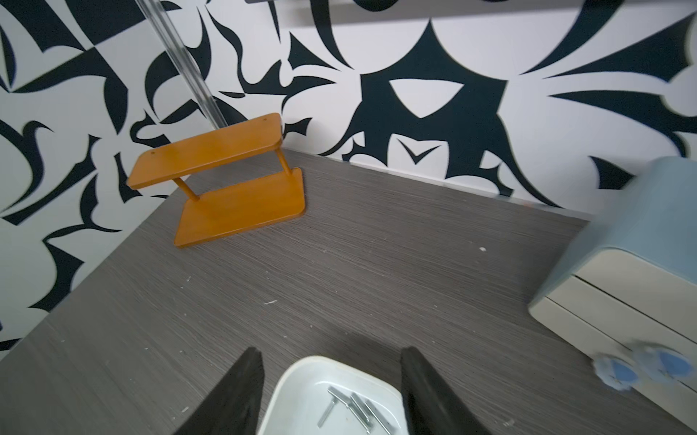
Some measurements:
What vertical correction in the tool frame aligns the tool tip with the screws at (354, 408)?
down 24.3 cm

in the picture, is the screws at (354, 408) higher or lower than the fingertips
lower

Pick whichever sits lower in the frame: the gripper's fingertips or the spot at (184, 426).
the spot at (184, 426)

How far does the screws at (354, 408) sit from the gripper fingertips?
approx 26.8 cm

